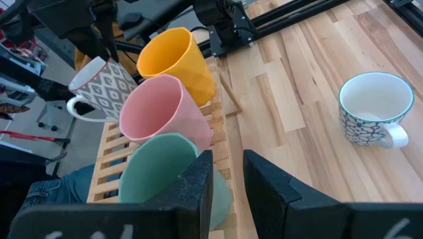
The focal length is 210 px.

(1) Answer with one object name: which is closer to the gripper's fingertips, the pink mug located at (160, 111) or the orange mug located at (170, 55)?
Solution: pink mug
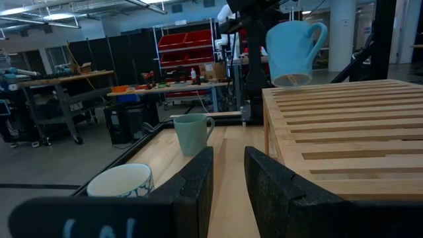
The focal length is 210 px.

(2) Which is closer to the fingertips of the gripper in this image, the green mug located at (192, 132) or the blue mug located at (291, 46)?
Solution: blue mug
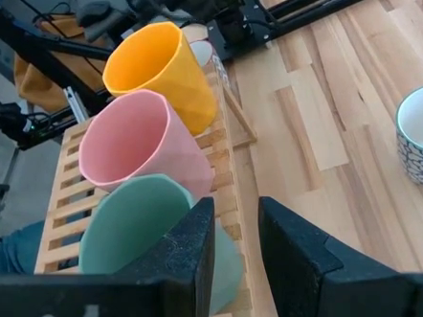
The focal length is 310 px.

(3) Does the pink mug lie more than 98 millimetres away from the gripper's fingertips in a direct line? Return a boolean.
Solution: True
